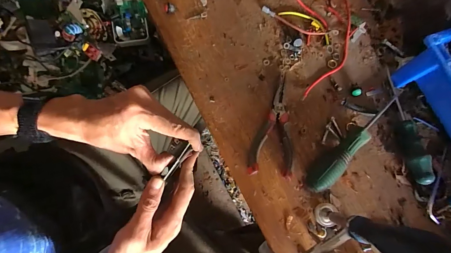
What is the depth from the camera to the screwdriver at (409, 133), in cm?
34.7
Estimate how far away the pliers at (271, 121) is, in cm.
35.0
